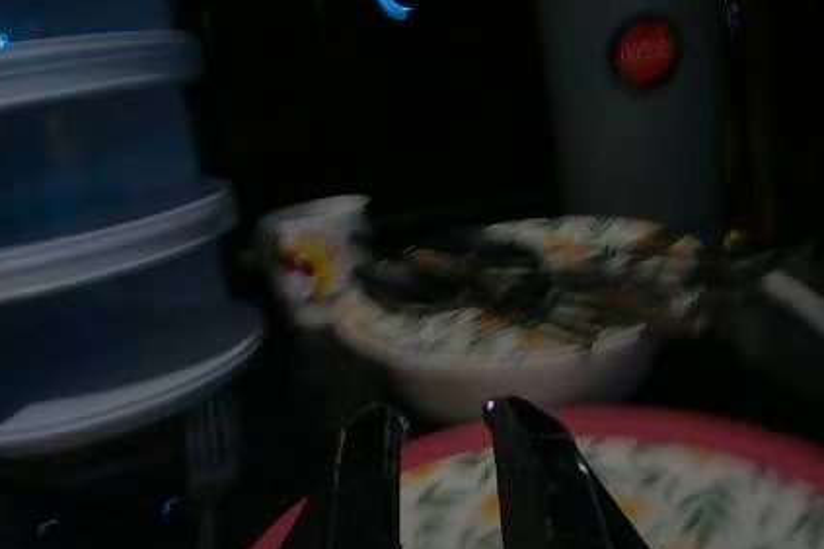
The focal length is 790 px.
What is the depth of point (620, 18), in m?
0.481
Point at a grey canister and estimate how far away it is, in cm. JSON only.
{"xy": [637, 74], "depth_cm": 48.7}
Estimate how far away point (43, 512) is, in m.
0.362
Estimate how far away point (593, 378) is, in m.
0.321
